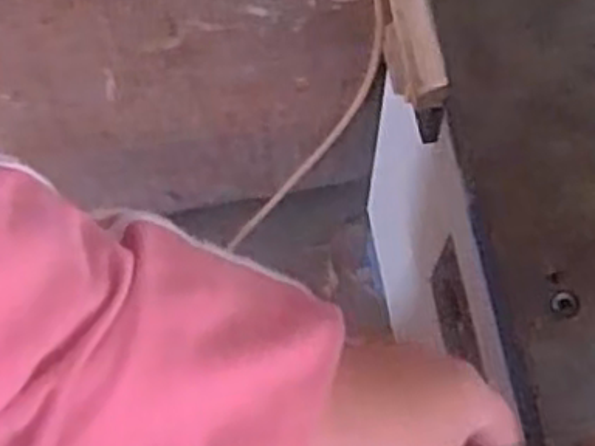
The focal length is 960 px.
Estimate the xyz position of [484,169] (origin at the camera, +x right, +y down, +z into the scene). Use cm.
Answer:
(9.8, -2.9, 50.3)

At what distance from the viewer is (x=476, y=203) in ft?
1.65

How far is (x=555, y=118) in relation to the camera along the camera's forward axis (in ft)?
1.65

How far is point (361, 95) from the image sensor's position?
1018mm

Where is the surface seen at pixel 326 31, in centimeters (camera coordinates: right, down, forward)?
(2.7, -17.8, 87.8)

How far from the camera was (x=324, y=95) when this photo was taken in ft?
3.28

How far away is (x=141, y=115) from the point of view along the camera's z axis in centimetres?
95.1

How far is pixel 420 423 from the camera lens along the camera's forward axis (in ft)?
1.30

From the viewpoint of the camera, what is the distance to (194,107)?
0.96 meters

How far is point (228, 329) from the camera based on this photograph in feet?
1.12

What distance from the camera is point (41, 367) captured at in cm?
30.3

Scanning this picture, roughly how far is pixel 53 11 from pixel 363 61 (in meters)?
0.32

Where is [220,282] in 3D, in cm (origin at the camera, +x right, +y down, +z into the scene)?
(-2.8, 2.1, 36.0)

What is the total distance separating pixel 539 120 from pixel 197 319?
0.809ft
